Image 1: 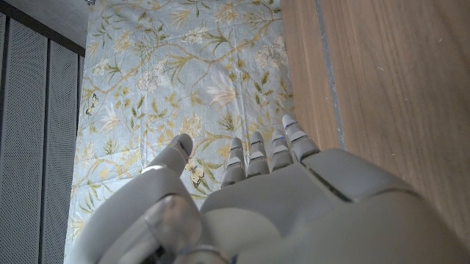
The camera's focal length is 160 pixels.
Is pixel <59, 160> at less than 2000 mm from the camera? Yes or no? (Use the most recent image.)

yes

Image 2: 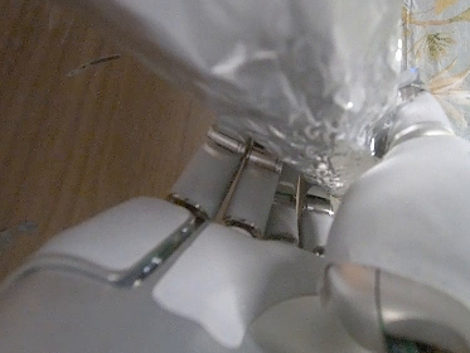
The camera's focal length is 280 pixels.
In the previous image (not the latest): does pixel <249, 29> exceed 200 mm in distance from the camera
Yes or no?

yes

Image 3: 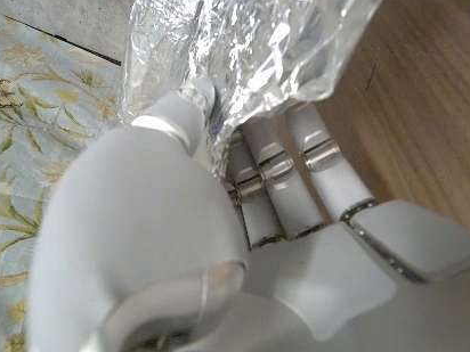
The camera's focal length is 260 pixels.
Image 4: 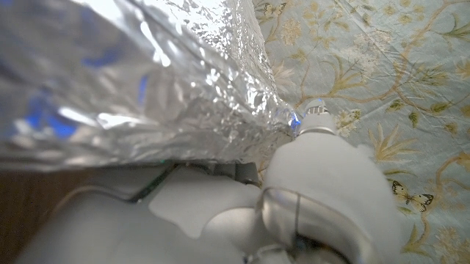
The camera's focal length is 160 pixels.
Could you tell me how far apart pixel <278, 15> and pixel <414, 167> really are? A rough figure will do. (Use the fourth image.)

597 mm

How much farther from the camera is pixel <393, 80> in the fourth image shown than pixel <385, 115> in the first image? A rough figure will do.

279 mm

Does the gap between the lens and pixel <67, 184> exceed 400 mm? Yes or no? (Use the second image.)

no

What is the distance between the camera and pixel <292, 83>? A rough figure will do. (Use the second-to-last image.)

90 mm

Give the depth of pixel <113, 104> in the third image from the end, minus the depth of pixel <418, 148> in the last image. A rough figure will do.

-199 mm

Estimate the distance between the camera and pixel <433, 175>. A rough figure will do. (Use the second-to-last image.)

161 mm

